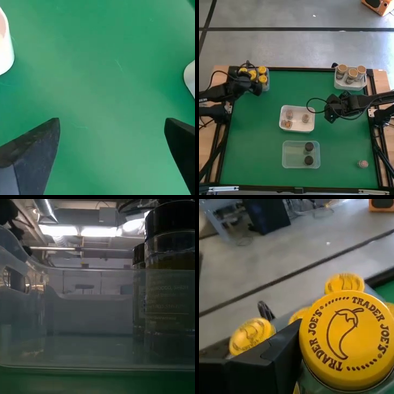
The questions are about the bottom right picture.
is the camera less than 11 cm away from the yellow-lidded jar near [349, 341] yes
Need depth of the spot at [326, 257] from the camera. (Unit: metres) Roughly 1.871 m from the viewpoint.
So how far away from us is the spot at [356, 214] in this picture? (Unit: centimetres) It's roughly 235.4 cm from the lens.
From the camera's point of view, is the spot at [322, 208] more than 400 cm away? no
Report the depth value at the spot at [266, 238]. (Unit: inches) 100.8 in, roughly.
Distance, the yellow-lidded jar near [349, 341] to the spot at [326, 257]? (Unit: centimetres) Best guess: 187.6 cm.
